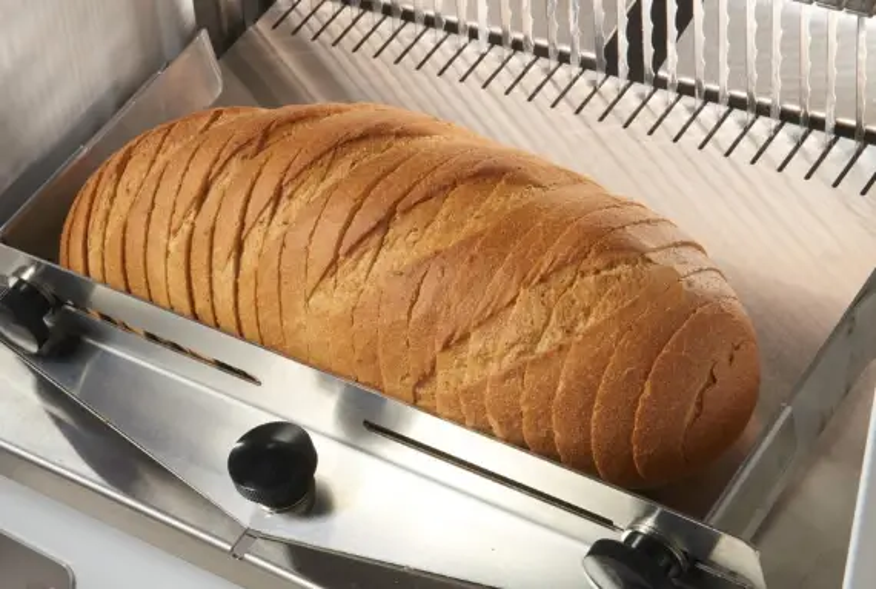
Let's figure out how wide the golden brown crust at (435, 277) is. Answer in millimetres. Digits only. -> 108
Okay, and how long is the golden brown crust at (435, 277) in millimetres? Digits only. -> 279
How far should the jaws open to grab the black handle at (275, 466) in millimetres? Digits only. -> 36
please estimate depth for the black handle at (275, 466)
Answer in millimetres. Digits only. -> 886
